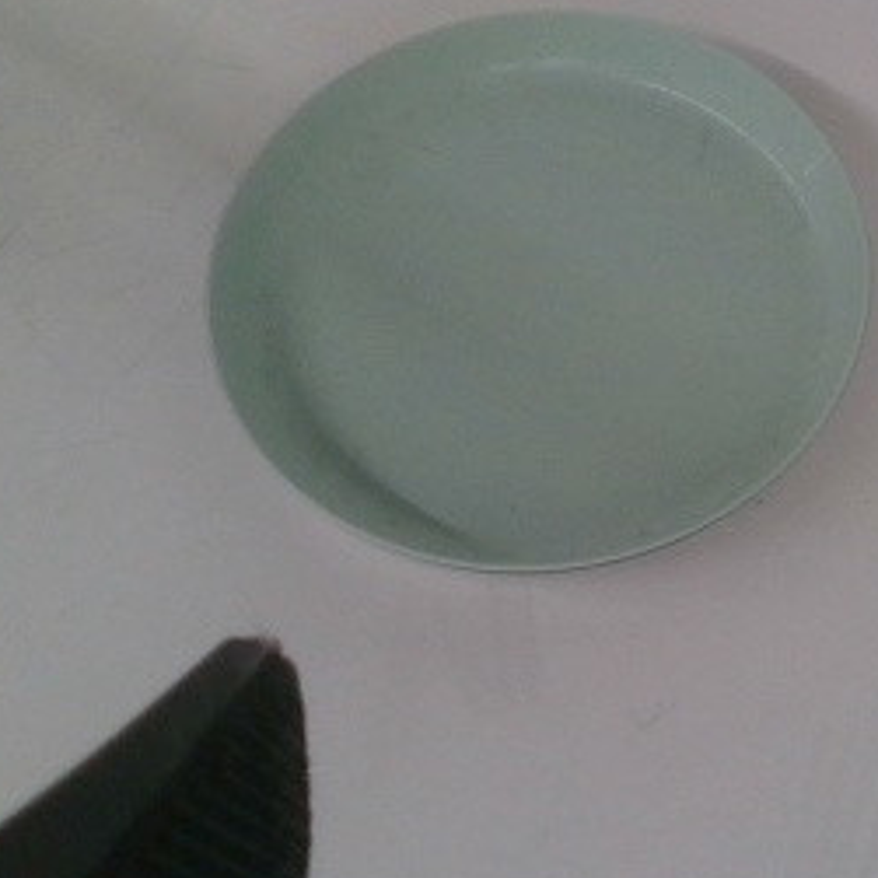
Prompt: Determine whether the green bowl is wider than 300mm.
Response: No

